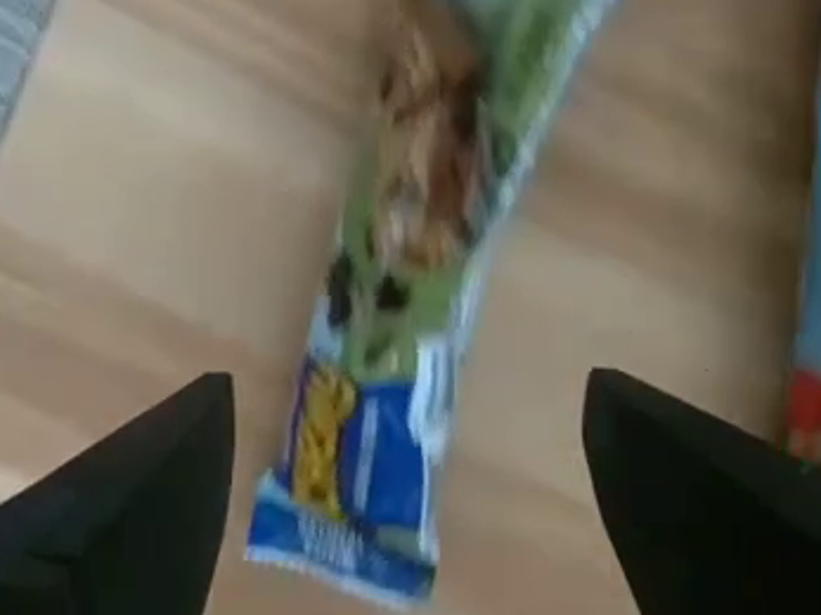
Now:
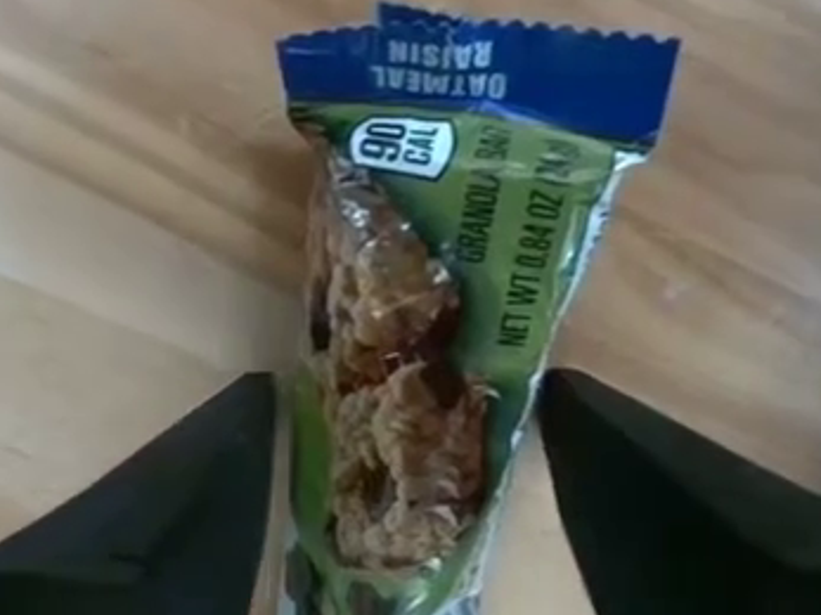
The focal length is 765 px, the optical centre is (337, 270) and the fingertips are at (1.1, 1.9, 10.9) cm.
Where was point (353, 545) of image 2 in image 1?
[383, 238]
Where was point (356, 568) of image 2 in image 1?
[381, 258]
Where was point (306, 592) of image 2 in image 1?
[340, 285]
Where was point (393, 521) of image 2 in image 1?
[416, 224]
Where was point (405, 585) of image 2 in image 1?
[417, 278]
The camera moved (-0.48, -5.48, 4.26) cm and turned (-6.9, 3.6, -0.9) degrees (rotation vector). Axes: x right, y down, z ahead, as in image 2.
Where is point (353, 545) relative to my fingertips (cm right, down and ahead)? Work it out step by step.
Match in image 1: (383, 238)
Lens distortion: small
Without the rotation = (383, 238) rotated by (6.9, -3.6, 0.9) degrees = (336, 145)
Parallax in y = 145 - 545 = -400 px
Pixels from centre = 145 - 270 = -125 px
Depth = (focal length · move down - pixels from centre · move ahead) / parallax = (765 · (-5.48) - (-125) · 4.26) / (-400) = (-4192.2 - (-532.5)) / (-400) = -3659.7 / (-400) = 9.1 cm
Right of the camera = (x - centre x) · depth / focal length = (353 - 337) · 9.1 / 765 = 0.2 cm
Down from the camera = (y - centre y) · depth / focal length = (545 - 270) · 9.1 / 765 = 3.3 cm
Offset = (right, down, depth) - fingertips = (0.2, 3.3, 9.1) - (1.1, 1.9, 10.9) = (-0.9, 1.4, -1.8) cm
Between the fingers? yes
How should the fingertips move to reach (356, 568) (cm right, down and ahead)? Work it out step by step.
Match in image 1: (381, 258)
Lens distortion: small
Without the rotation = (381, 258) rotated by (6.9, -3.6, 0.9) degrees = (334, 166)
Parallax in y = 166 - 568 = -402 px
Pixels from centre = 166 - 270 = -104 px
Depth = (focal length · move down - pixels from centre · move ahead) / parallax = (765 · (-5.48) - (-104) · 4.26) / (-402) = (-4192.2 - (-443.04)) / (-402) = -3749.16 / (-402) = 9.3 cm
Right of the camera = (x - centre x) · depth / focal length = (356 - 337) · 9.3 / 765 = 0.2 cm
Down from the camera = (y - centre y) · depth / focal length = (568 - 270) · 9.3 / 765 = 3.6 cm
Offset = (right, down, depth) - fingertips = (0.2, 3.6, 9.3) - (1.1, 1.9, 10.9) = (-0.9, 1.7, -1.6) cm
Between the fingers? maybe
